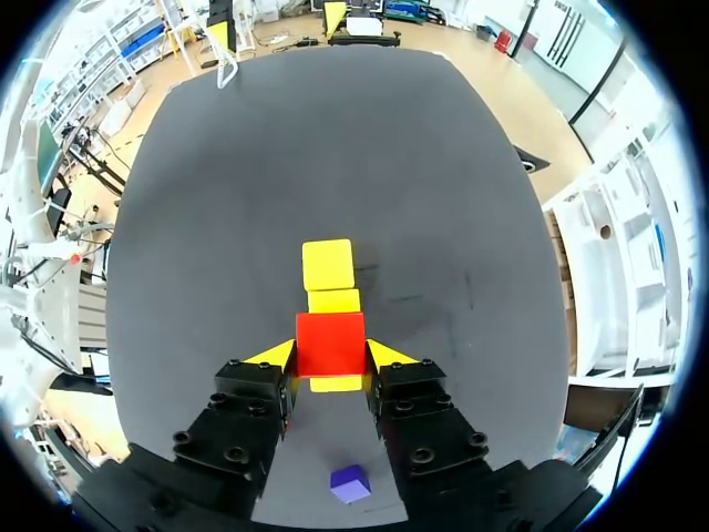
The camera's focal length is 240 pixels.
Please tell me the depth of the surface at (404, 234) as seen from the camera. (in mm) 240 millimeters.
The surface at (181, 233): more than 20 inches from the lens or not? Nope.
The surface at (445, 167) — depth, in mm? 265 millimeters.
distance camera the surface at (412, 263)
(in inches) 9.1 inches.
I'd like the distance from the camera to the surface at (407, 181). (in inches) 10.2 inches.
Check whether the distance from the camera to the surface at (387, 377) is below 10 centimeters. Yep.
